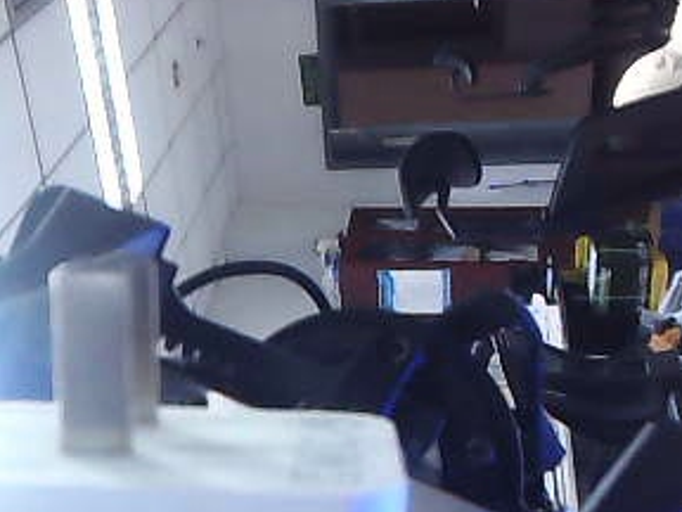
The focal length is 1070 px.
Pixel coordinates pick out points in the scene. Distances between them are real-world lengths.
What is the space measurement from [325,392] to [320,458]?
135 millimetres

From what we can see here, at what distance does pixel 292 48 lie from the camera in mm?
6474

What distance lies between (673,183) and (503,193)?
13.169 ft

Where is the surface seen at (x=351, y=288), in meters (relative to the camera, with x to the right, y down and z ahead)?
(0.060, 0.183, 6.166)

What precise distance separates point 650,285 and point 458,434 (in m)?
5.239

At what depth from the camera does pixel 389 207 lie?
6.443m

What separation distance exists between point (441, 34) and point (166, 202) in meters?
1.832

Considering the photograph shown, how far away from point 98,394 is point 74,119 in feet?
15.382

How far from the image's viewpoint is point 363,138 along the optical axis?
644.5cm

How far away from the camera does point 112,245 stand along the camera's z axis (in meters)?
0.205

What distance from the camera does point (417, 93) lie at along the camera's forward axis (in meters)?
6.314

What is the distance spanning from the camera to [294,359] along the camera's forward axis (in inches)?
8.81

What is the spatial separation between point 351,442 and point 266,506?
0.047 ft

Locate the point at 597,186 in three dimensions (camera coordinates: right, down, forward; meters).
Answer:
(0.439, -0.118, 1.920)

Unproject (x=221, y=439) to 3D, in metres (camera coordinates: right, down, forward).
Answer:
(-0.010, 0.015, 0.089)

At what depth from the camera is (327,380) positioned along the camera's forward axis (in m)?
0.220

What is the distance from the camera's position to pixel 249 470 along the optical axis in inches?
3.20

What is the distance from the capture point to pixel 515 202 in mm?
5883
